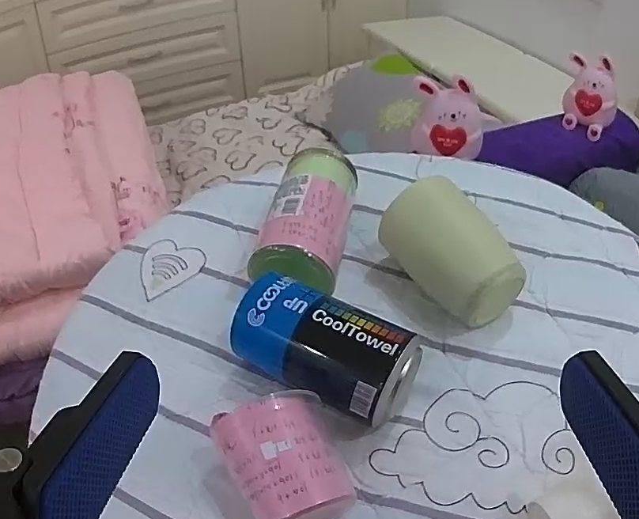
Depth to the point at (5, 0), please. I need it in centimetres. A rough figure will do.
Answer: 133
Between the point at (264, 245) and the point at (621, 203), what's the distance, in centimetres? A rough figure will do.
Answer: 71
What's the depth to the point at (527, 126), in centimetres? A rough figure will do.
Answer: 83
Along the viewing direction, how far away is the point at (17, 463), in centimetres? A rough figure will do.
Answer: 7
